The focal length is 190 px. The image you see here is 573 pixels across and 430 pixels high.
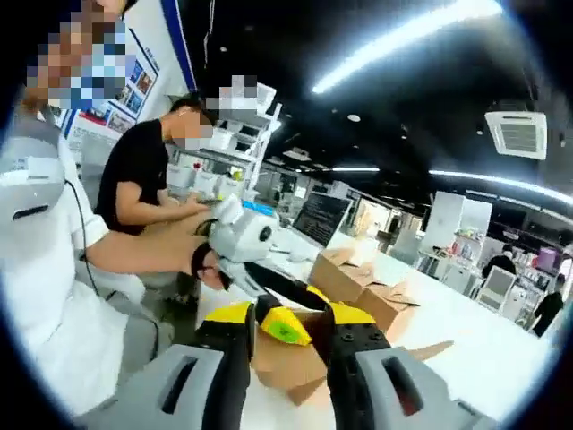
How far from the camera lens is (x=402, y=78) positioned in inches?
58.69

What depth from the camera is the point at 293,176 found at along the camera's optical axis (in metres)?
6.030

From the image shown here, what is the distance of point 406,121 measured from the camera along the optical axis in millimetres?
2323

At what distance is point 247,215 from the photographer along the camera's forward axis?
231 mm

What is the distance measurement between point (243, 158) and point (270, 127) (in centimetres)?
48.2

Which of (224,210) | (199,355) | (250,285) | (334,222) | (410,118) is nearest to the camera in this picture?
(199,355)

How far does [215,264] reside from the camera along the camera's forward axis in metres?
0.226

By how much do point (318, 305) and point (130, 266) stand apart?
12.36 inches

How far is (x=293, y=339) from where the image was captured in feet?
0.506

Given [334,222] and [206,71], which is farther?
[206,71]

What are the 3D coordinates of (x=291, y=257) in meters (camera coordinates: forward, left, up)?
(0.617, -0.007, -0.138)

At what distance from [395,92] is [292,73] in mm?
1498

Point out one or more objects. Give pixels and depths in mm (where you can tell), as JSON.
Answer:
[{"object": "brown box", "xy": [286, 363], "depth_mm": 131}, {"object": "black shirt", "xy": [140, 179], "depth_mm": 497}, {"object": "table", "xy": [457, 340]}]

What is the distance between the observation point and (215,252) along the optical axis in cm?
22.9

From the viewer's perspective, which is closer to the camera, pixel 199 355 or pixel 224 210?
pixel 199 355

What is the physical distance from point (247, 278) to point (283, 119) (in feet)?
14.381

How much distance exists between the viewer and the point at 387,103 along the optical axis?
7.004ft

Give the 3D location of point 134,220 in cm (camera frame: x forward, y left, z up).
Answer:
(49.2, 53.5, -1.7)
